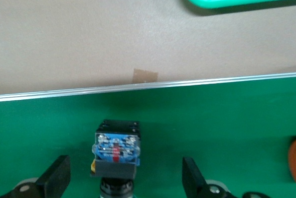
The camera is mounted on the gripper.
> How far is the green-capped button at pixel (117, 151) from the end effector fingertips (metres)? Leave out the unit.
0.028
